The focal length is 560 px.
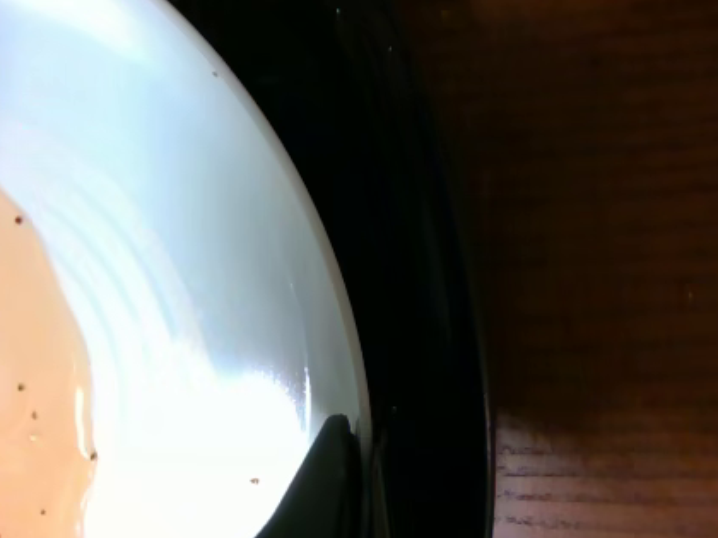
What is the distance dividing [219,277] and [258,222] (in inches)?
0.53

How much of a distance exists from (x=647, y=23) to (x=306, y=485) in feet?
0.279

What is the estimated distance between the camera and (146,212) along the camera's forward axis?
10.4 centimetres

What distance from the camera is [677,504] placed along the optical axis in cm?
10.1

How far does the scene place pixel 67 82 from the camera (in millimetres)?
101

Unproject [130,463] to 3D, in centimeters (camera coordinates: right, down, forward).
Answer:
(-4.9, 4.1, 11.8)

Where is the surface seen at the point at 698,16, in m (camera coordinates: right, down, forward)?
(0.052, -0.039, 0.084)

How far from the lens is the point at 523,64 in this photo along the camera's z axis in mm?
91

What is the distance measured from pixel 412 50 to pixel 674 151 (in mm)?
46

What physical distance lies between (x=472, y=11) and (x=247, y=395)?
0.080 meters

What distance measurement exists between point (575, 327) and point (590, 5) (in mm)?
53

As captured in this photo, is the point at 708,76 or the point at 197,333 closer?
the point at 708,76

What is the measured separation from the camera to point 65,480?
122 millimetres

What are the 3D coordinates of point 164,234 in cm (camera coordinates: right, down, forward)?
(-3.7, -0.6, 10.4)

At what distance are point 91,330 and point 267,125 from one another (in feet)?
0.184

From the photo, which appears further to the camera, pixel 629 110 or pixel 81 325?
pixel 81 325

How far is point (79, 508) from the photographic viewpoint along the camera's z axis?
0.123 m

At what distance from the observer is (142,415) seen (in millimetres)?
115

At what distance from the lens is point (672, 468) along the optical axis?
0.099m

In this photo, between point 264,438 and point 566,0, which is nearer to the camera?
point 566,0

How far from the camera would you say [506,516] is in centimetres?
10.8
